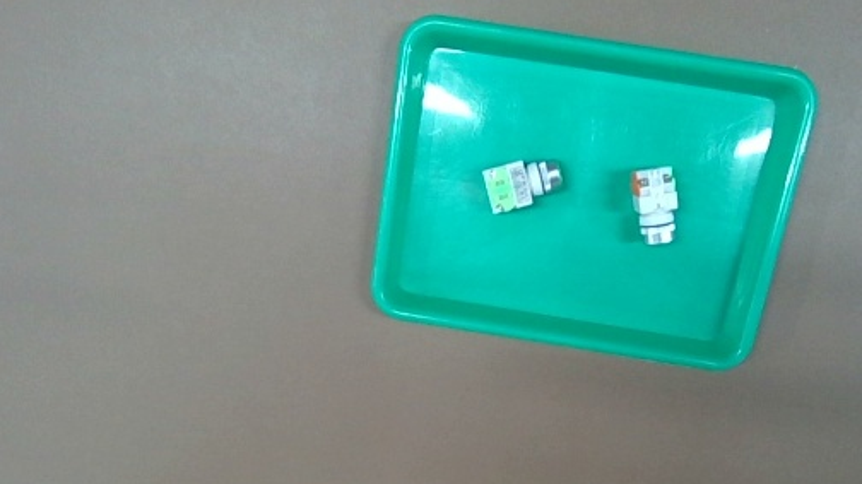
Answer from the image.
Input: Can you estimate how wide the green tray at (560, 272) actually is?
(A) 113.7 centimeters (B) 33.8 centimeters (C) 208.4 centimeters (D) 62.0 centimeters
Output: (B) 33.8 centimeters
